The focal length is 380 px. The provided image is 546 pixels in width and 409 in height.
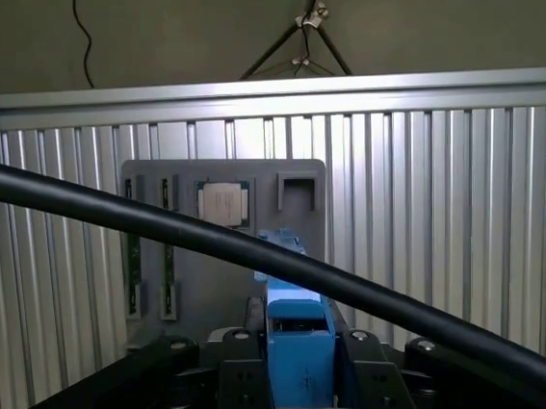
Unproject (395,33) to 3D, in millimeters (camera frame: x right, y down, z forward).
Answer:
(382, -536, 1195)

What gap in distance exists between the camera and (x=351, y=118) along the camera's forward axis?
38.4 cm

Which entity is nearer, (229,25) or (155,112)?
(155,112)

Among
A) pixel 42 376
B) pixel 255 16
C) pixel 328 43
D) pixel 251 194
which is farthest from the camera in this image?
pixel 255 16

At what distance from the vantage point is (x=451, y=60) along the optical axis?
47.14 inches

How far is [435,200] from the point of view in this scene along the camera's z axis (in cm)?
38.8

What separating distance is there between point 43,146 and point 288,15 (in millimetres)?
995

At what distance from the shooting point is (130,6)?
3.903ft

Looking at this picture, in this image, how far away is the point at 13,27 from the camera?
119.7 centimetres

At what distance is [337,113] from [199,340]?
271 millimetres

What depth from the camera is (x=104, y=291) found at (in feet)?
1.30

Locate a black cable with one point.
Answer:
[146, 221]

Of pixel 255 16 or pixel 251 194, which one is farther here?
pixel 255 16

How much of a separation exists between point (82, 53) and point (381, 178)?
3.855ft

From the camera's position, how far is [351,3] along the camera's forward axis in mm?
1194

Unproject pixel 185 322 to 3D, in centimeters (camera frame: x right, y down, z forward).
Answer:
(-9.1, 12.3, 38.8)

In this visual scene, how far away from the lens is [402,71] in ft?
3.95

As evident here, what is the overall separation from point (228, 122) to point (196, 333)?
21.9 centimetres
